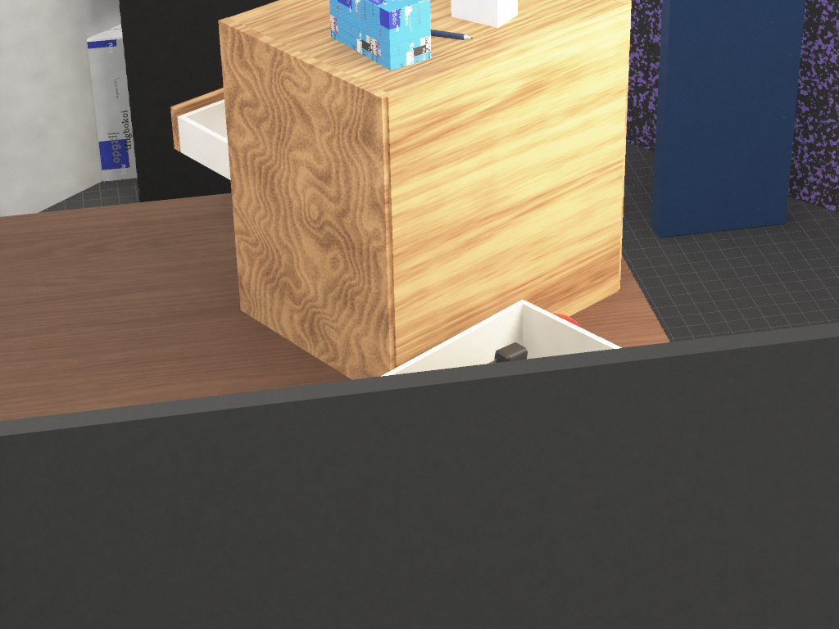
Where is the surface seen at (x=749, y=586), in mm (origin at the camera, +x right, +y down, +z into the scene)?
(279, 230, 1680)

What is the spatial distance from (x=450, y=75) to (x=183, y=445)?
0.96 metres

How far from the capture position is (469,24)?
8.144ft

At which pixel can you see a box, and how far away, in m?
(384, 29), 2.350 m

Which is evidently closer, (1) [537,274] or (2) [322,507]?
(2) [322,507]

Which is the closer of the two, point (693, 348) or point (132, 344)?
point (693, 348)

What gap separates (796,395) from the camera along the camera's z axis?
158.5cm

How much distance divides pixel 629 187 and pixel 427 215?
2647 millimetres

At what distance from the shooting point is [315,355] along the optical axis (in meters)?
2.62

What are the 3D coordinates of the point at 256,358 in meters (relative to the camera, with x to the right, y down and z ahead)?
(-0.216, 0.058, 2.626)

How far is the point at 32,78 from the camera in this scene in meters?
4.80

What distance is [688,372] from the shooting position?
1553 millimetres

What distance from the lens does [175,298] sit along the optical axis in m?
2.76

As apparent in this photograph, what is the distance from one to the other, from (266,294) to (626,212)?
2366 millimetres

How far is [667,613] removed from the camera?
5.507 feet

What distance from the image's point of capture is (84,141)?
197.19 inches

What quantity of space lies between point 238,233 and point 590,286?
0.48 metres

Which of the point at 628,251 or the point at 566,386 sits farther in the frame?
the point at 628,251
